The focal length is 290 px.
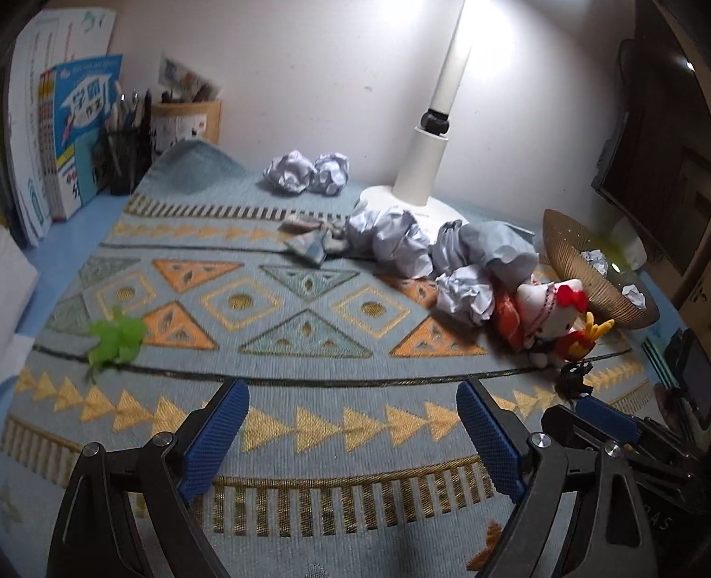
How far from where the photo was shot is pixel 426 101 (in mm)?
336

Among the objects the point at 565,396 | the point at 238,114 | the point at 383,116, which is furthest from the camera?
the point at 383,116

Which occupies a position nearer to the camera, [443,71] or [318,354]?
[318,354]

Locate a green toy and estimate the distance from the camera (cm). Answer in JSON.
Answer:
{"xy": [115, 336], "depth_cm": 12.7}

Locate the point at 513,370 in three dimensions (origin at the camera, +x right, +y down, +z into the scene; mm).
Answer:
(131, 66, 203)

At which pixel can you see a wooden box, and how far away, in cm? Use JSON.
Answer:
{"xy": [192, 120], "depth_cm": 24.3}

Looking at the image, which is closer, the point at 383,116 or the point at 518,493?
the point at 518,493

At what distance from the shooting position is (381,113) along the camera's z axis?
34.5 centimetres

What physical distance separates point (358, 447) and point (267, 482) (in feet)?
0.170

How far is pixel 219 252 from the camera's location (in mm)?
230

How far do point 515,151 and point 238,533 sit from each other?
0.566 meters

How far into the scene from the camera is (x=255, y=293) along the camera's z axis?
20.4 centimetres

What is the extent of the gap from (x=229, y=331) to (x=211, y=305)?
29mm

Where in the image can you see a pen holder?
[127, 145]

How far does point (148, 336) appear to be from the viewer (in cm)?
15.1

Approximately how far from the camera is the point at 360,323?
206 mm

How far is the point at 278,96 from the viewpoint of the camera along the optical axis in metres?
0.309

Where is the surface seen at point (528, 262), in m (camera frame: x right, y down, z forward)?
(0.138, -0.022, 0.197)

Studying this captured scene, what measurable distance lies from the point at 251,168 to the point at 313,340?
0.997 feet

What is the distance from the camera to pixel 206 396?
5.33 inches
